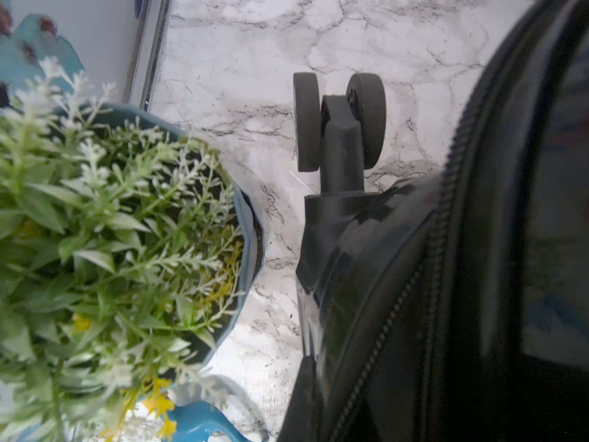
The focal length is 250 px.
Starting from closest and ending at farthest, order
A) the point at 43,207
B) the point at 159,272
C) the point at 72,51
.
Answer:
the point at 43,207, the point at 159,272, the point at 72,51

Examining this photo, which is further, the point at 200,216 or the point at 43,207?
the point at 200,216

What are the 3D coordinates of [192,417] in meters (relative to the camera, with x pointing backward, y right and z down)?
(-0.229, -0.090, 0.165)

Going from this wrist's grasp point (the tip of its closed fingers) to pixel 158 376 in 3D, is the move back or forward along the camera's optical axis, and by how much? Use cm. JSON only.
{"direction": "forward", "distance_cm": 2.2}

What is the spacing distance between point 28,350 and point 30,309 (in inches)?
0.51

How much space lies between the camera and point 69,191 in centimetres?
9.4

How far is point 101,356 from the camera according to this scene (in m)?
0.097

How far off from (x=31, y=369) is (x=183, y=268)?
0.170 feet

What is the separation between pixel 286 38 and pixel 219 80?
76 mm

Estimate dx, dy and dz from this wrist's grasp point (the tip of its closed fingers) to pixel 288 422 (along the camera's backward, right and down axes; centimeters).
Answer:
(3.1, -1.1, -0.4)

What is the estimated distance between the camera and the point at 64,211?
0.314ft

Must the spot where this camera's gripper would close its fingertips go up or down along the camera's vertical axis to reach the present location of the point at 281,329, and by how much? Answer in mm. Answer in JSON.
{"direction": "down", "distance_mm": 51}

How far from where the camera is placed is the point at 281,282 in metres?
0.251

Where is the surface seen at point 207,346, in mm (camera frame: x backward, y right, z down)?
(-122, -41, 56)

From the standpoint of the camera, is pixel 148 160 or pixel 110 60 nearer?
pixel 148 160

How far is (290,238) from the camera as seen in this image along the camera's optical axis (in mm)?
251

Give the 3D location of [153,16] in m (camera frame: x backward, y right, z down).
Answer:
(-0.249, -0.130, -0.179)

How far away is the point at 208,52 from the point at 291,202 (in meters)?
0.155

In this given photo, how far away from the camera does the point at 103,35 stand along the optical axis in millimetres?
249

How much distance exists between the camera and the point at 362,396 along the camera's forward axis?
57 mm

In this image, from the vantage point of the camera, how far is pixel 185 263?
0.366 ft

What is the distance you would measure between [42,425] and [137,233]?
0.214 feet

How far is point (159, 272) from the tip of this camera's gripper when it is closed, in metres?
0.075

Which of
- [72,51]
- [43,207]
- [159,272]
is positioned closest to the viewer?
[43,207]

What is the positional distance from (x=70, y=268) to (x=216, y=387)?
0.683 ft

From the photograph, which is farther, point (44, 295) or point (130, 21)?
point (130, 21)

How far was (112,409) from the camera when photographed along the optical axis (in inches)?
3.90
